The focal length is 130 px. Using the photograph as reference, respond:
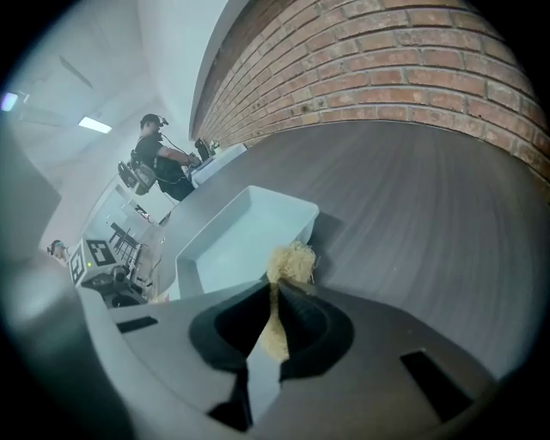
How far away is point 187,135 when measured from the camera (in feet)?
8.080

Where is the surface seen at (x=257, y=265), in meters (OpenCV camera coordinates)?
(-0.021, 0.066, 0.166)

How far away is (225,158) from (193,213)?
93.6 cm

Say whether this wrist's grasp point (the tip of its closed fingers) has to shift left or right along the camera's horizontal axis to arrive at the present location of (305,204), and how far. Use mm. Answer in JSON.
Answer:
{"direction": "right", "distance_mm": 45}

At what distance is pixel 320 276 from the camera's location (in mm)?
124

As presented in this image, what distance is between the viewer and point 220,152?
1409mm

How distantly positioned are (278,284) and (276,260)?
2.1cm

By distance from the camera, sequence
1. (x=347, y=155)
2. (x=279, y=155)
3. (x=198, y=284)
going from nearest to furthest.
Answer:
(x=198, y=284), (x=347, y=155), (x=279, y=155)

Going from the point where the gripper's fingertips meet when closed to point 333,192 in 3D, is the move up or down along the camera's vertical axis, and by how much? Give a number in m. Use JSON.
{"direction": "up", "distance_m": 0.092}

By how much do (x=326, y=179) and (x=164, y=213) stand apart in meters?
4.649

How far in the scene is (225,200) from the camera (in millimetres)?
352

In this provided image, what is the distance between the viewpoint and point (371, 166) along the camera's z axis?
0.194 metres

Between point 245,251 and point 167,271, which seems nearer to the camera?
point 245,251

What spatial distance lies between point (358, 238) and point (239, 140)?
1.422m

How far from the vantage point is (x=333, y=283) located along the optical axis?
114 millimetres

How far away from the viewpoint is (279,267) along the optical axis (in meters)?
0.113

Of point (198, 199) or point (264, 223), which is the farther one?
point (198, 199)

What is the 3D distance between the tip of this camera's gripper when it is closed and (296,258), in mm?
33

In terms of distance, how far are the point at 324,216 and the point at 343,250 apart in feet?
0.187

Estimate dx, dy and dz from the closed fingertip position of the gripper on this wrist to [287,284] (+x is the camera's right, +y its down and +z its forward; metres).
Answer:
(0.018, 0.001, -0.010)

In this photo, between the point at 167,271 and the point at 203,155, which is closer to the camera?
the point at 167,271

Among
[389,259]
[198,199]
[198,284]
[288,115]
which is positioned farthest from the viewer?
[288,115]

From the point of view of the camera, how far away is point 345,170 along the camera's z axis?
21.6 centimetres

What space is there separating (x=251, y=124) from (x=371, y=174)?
0.998 meters

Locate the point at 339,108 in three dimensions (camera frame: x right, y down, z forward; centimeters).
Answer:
(25.7, -42.2, 38.9)

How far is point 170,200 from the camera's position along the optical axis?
130.13 inches

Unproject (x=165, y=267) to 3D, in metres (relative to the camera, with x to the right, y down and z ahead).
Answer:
(-0.281, 0.134, 0.269)
